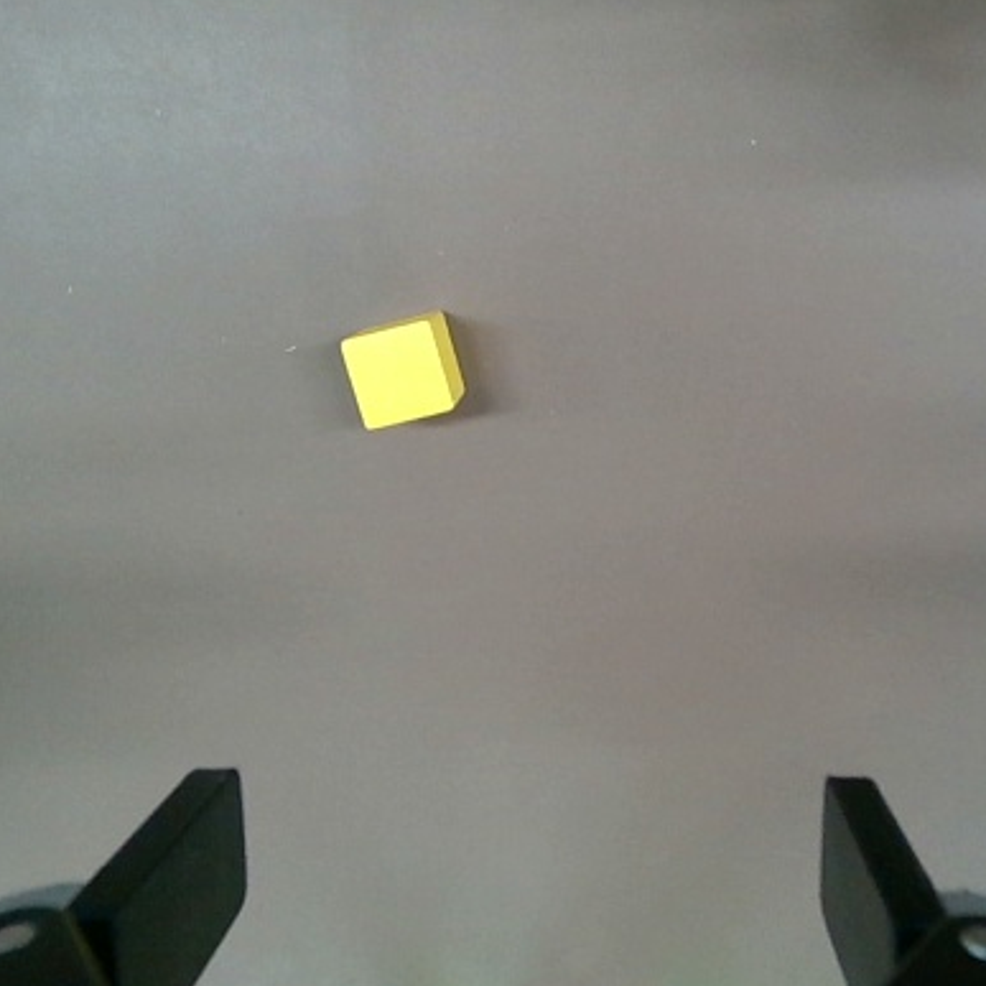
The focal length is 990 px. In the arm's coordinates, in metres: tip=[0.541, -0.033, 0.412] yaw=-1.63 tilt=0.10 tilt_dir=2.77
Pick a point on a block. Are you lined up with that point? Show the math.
Block: at (403, 373)
Going straight down, the gripper lands at: (603, 396)
Offset right in the image ~ -0.102 m
Offset up in the image ~ 0.022 m
Image right, in the arm's axes = (cos(yaw), sin(yaw)) = (cos(-1.63), sin(-1.63)) = (-0.059, -0.998)
Image up, in the arm's axes = (-sin(yaw), cos(yaw)) = (0.998, -0.059)
Move = offset right * image right + offset up * image up = -0.102 * (-0.059, -0.998) + 0.022 * (0.998, -0.059) = (0.028, 0.100) m
Target = tip + move = (0.541, -0.033) + (0.028, 0.100) = (0.569, 0.067) m
Length of the move = sqrt(0.028**2 + 0.100**2) = 0.104 m
Lined up (within 0.02 m)? 0.104 >= 0.02, so no
